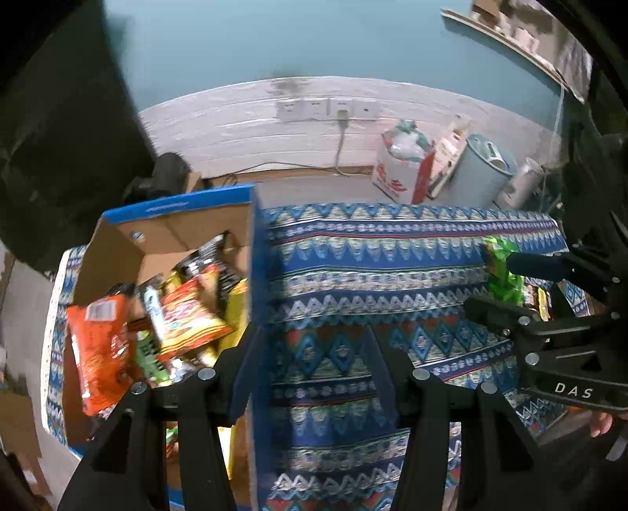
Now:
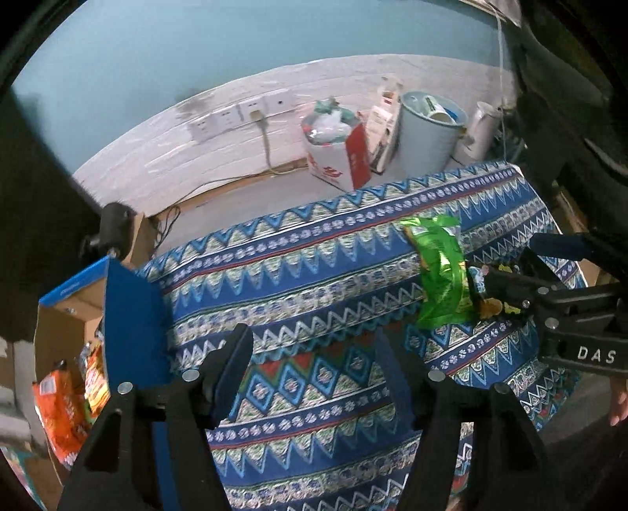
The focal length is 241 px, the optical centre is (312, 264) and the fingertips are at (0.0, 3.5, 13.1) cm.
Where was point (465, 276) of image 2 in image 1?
[522, 288]
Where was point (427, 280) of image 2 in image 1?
[496, 285]
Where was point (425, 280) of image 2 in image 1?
[494, 285]
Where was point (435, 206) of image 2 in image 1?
[501, 235]
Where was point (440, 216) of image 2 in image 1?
[508, 242]
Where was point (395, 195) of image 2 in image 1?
[476, 218]
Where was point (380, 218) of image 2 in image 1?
[466, 232]
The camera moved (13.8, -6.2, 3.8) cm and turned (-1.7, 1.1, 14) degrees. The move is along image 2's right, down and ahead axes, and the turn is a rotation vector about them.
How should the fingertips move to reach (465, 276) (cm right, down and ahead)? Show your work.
Match in image 1: (522, 288)
Lens distortion: too large to triangulate
Depth ≈ 21.5 cm
Right of the camera ≈ 16.0 cm
Down from the camera ≈ 1.2 cm
From the fingertips = (right, down, depth) − fingertips = (16.0, 1.2, 21.5) − (0.0, 3.5, 13.1) = (16.0, -2.3, 8.4) cm
Is that point where the fingertips would close? no
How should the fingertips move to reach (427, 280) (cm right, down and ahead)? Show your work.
Match in image 1: (496, 285)
Lens distortion: too large to triangulate
Depth ≈ 25.5 cm
Right of the camera ≈ 13.3 cm
Down from the camera ≈ 1.8 cm
From the fingertips = (right, down, depth) − fingertips = (13.3, 1.8, 25.5) − (0.0, 3.5, 13.1) = (13.3, -1.7, 12.4) cm
Is that point where the fingertips would close? no
